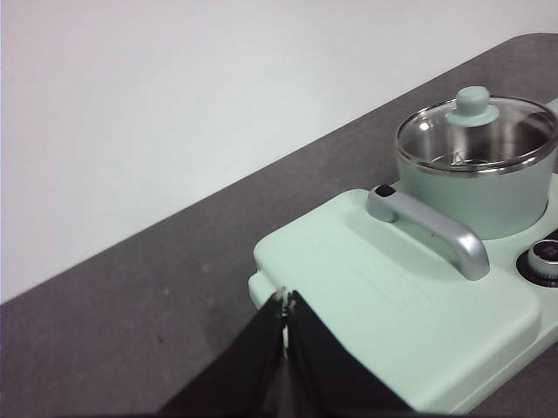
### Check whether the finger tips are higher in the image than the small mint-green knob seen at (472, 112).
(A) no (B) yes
A

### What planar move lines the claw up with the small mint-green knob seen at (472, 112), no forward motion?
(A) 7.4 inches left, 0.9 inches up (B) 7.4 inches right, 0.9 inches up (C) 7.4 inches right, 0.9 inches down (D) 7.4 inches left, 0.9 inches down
B

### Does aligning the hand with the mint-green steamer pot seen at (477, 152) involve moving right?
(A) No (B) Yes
B

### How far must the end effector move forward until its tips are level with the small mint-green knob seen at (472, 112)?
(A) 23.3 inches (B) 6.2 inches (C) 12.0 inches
C

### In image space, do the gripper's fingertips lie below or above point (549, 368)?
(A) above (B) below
A

